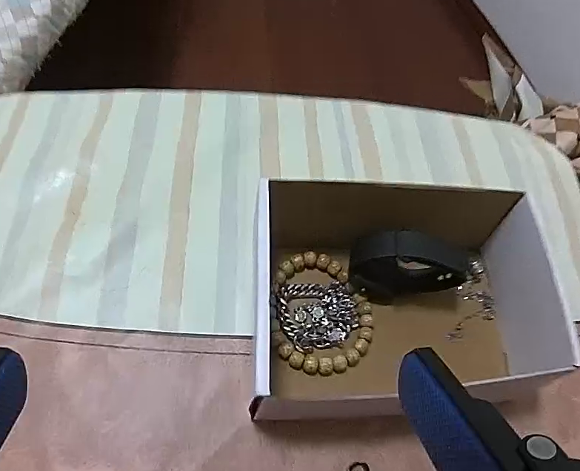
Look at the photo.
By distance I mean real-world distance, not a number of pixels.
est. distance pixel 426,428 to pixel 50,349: 236 millimeters
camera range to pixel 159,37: 1153 millimeters
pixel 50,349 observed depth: 249 millimeters
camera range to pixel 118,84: 1026 millimeters
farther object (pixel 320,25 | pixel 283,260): Pixel 320,25
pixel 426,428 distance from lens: 100 millimeters
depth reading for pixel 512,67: 870 millimeters
